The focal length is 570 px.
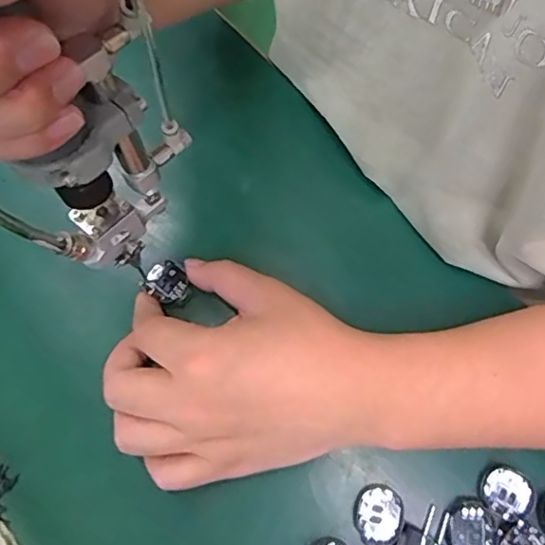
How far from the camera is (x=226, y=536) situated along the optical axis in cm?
32.5

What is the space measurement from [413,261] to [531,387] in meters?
0.109

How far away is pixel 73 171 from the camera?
0.226 metres

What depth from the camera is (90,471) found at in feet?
1.116

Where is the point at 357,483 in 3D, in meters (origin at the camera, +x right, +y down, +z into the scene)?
(0.049, 0.116, 0.326)

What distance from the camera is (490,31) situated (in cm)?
21.8

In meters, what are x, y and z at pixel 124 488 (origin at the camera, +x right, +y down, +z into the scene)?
(-0.077, 0.115, 0.334)

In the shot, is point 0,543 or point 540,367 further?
point 0,543

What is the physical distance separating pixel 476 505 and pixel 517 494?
0.024 metres

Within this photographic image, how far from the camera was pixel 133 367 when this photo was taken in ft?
1.024

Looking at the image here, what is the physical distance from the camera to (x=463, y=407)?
279 millimetres

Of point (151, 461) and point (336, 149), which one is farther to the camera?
point (336, 149)

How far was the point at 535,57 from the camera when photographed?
0.196m

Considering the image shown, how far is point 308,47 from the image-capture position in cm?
32.2

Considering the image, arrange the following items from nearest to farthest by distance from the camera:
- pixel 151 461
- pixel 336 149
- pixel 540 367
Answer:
pixel 540 367
pixel 151 461
pixel 336 149

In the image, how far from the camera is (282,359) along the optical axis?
11.18 inches

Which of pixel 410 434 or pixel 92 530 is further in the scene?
pixel 92 530

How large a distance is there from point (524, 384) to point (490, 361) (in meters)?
0.020

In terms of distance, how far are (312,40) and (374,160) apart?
8.2cm

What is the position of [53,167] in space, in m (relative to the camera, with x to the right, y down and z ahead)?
(-0.082, -0.041, 0.223)

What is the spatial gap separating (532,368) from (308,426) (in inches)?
4.52

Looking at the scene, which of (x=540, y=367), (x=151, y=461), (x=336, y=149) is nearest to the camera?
(x=540, y=367)

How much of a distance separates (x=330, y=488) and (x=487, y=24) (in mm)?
253
